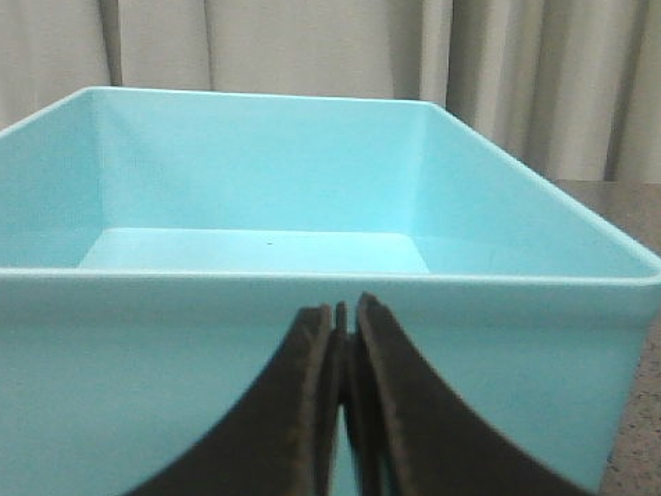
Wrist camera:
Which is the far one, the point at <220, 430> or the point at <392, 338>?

point at <392, 338>

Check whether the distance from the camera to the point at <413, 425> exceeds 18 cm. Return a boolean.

False

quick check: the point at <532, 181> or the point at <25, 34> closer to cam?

point at <532, 181>

